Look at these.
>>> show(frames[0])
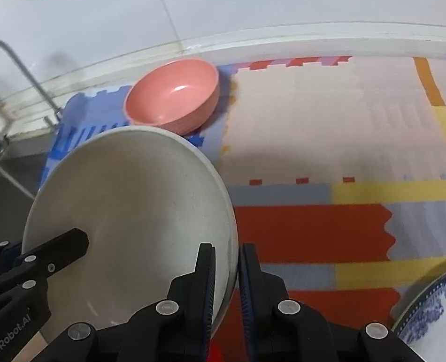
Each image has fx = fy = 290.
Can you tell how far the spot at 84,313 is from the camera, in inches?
approximately 5.9 in

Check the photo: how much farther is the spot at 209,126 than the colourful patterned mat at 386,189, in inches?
approximately 4.1 in

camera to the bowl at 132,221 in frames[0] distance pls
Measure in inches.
approximately 6.9 in

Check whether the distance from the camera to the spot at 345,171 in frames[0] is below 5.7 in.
no

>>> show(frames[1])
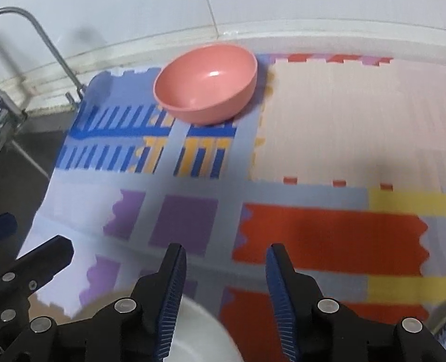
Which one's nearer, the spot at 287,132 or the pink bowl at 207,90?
the spot at 287,132

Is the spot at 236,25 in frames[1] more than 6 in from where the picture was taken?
yes

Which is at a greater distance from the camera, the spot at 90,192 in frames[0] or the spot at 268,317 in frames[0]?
the spot at 90,192 in frames[0]

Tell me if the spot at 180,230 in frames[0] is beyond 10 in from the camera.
no

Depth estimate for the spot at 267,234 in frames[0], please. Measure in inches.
approximately 10.6 in

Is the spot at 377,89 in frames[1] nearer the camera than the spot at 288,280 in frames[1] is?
no

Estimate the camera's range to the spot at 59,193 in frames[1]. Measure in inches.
approximately 14.1 in

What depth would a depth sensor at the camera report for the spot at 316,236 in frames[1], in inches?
approximately 9.6 in

